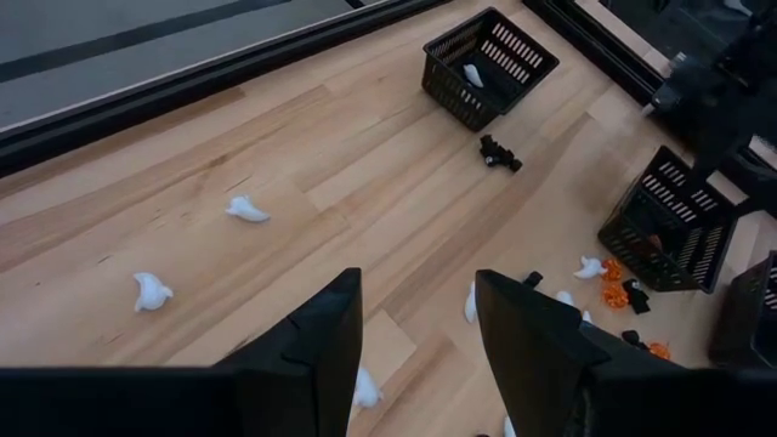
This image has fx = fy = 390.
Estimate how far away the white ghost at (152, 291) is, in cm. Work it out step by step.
Real span ~ 2.4 cm
Opposite edges: (152, 274), (153, 308)
Span in the image = sqrt((153 - 152)**2 + (308 - 274)**2) = 34 px
Distance = focal length * real span / span in the image = 390 * 2.4 / 34 = 27.5 cm
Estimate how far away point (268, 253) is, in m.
0.31
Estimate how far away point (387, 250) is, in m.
0.35
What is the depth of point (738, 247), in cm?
50.5
